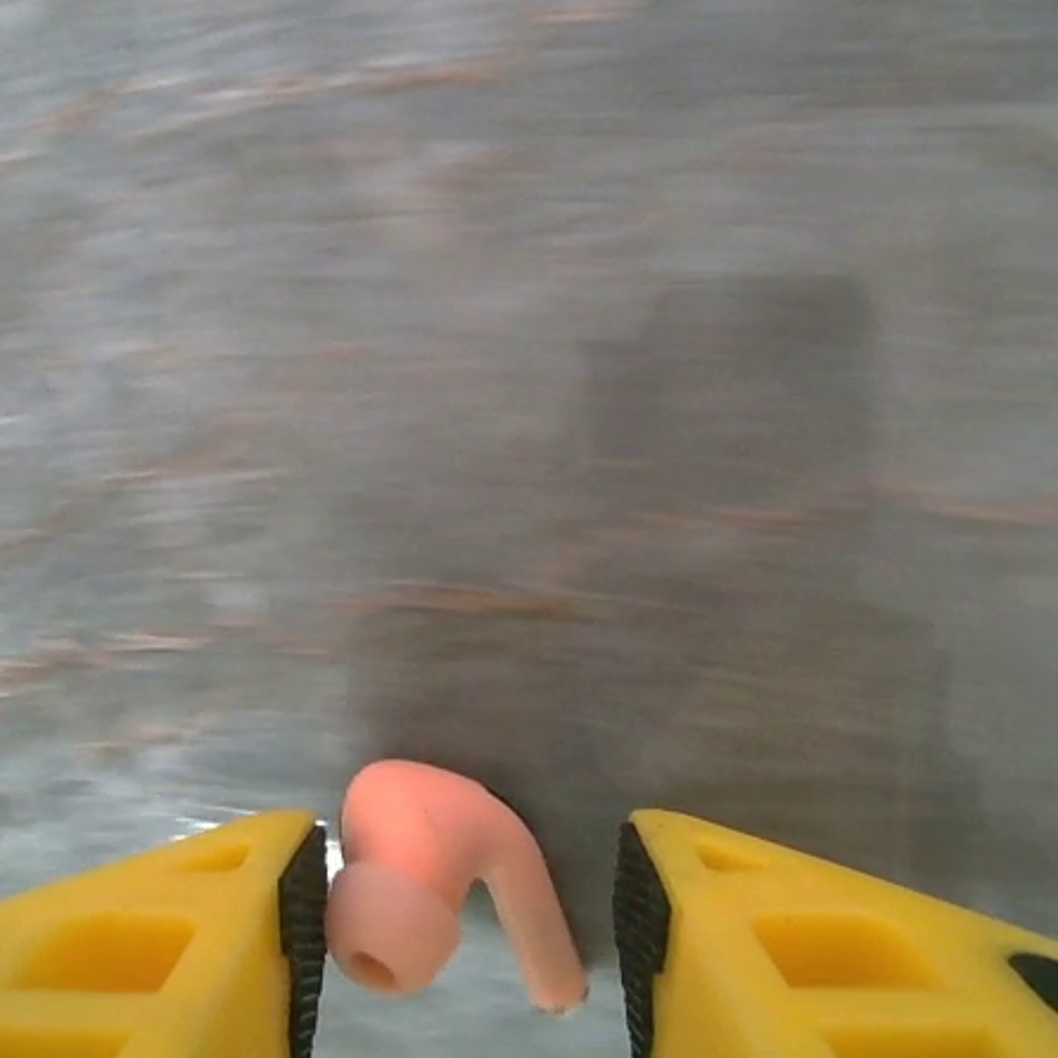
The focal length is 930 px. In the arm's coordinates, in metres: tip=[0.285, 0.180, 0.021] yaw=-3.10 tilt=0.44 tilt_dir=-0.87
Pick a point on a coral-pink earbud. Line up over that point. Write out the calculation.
Coral-pink earbud: pixel (413, 857)
Going straight down, the gripper lands at: (474, 851)
Offset right in the picture ≈ -0.006 m
Offset up in the picture ≈ -0.001 m
Picture right, in the arm's axes = (cos(yaw), sin(yaw)) = (cos(-3.10), sin(-3.10)) = (-0.999, -0.042)
Picture up, in the arm's axes = (-sin(yaw), cos(yaw)) = (0.042, -0.999)
Move = offset right × picture right + offset up × picture up = -0.006 × (-0.999, -0.042) + (-0.001) × (0.042, -0.999) = (0.006, 0.001) m
New position = tip + move = (0.285, 0.180) + (0.006, 0.001) = (0.291, 0.181) m
Length of the move = √(0.006² + 0.001²) = 0.006 m
Lined up to begin with (within 0.02 m)? 0.006 < 0.02, so yes
